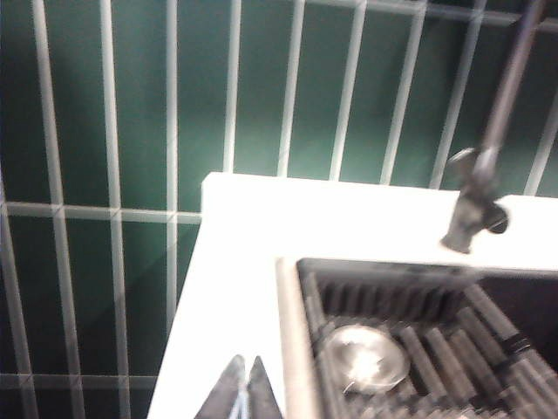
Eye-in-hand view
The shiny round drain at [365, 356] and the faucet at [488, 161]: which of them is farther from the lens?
The faucet
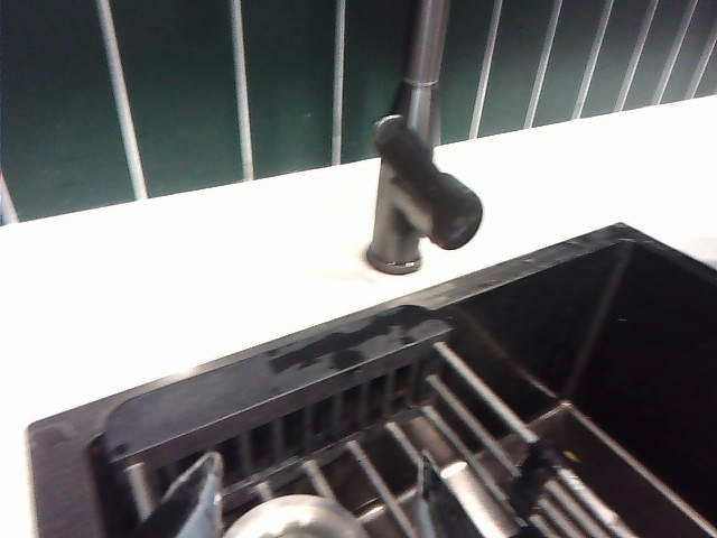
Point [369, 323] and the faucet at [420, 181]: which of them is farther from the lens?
Point [369, 323]
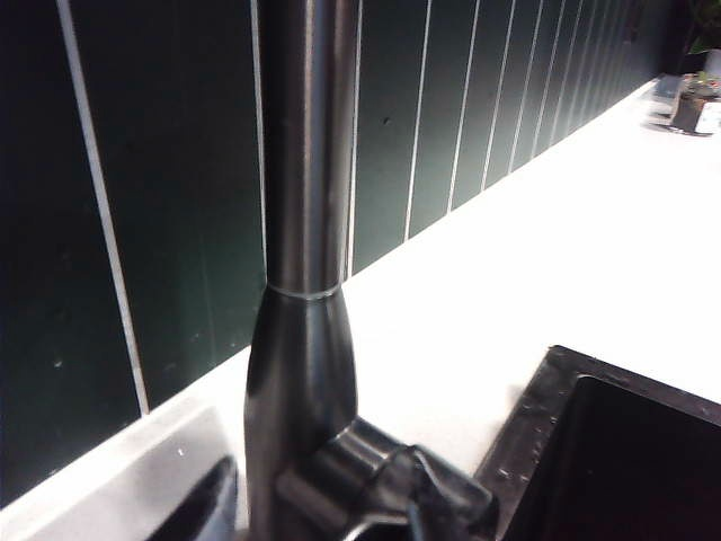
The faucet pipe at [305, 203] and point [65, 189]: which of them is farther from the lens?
Point [65, 189]
